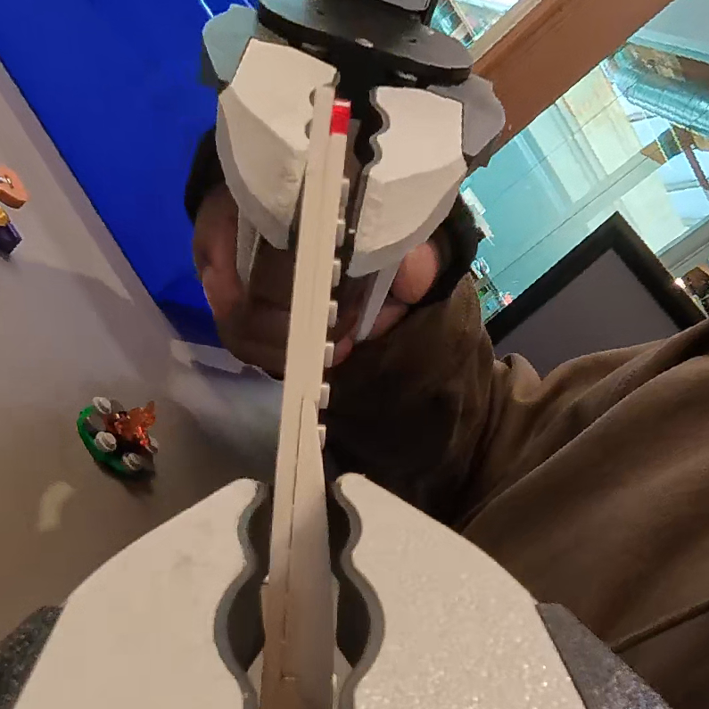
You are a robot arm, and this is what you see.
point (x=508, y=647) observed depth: 8.3cm.
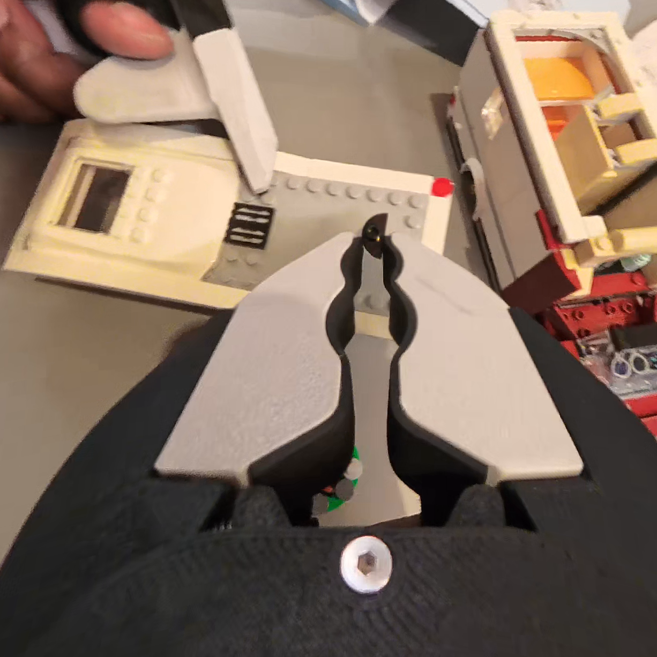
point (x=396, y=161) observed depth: 22.4cm.
